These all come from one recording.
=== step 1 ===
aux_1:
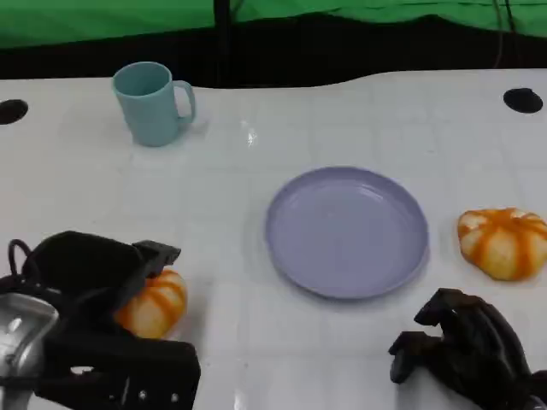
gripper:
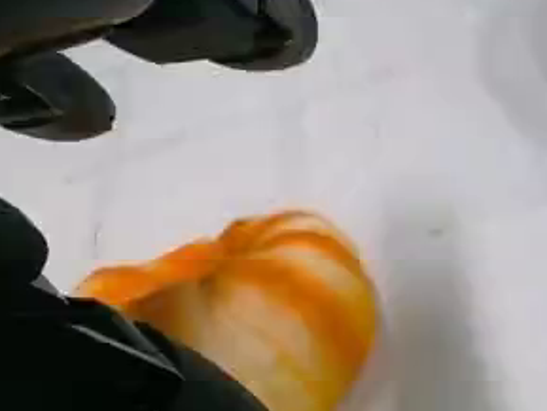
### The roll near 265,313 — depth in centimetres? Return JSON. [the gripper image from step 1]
{"result_cm": 20.0}

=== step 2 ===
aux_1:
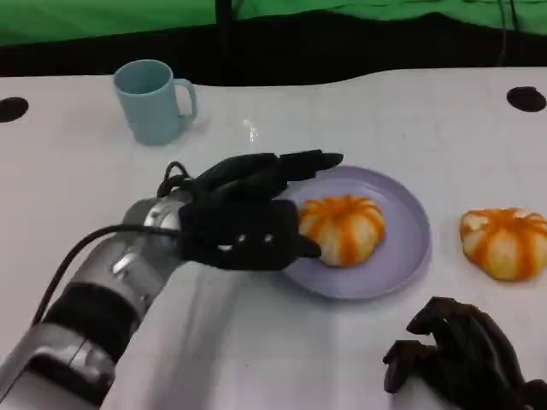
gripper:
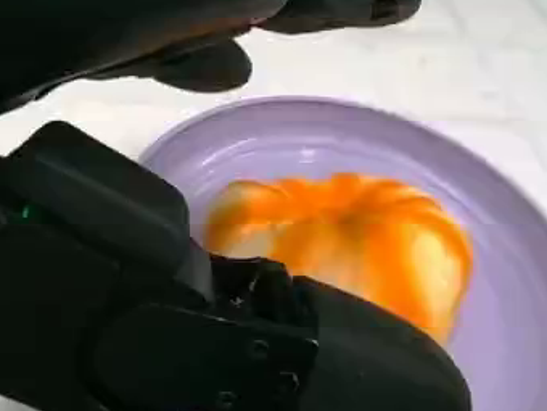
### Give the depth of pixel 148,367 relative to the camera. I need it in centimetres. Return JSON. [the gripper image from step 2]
{"result_cm": 9.4}

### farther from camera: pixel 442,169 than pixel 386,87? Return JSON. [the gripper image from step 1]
{"result": false}

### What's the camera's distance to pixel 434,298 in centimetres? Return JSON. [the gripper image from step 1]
{"result_cm": 24.1}

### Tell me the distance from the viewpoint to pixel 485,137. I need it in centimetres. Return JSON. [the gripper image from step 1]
{"result_cm": 28.5}

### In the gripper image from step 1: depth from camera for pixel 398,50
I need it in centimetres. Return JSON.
{"result_cm": 34.3}

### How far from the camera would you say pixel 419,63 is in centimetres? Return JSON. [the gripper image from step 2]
{"result_cm": 40.8}

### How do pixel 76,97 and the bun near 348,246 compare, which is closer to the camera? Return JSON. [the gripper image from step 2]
{"result": "bun near 348,246"}

